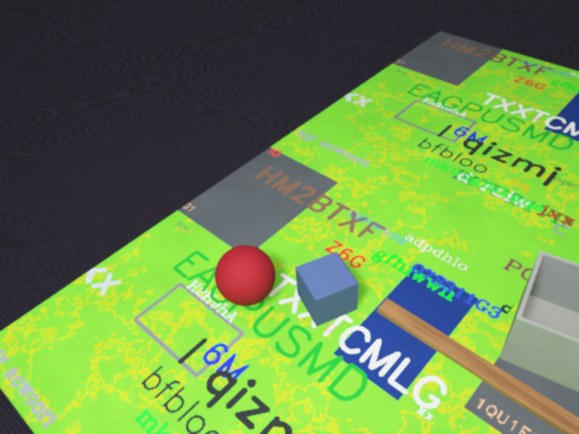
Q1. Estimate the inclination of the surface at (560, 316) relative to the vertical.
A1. 90 deg.

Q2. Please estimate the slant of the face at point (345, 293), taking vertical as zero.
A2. 0 deg.

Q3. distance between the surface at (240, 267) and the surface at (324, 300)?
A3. 7 cm.

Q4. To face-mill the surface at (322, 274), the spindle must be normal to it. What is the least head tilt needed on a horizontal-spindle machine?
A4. 90 deg.

